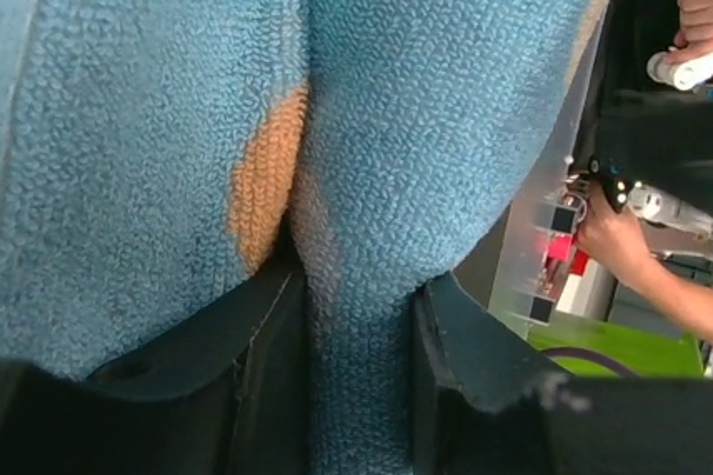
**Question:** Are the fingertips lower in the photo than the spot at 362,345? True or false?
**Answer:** false

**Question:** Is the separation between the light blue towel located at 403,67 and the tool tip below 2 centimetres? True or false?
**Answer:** false

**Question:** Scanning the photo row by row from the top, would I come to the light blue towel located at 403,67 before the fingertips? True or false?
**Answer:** true

